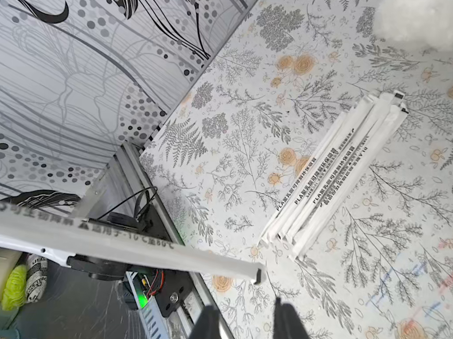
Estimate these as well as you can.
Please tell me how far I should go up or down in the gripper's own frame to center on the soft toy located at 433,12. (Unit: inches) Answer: 2.8 inches up
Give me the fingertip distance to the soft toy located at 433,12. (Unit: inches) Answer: 14.8 inches
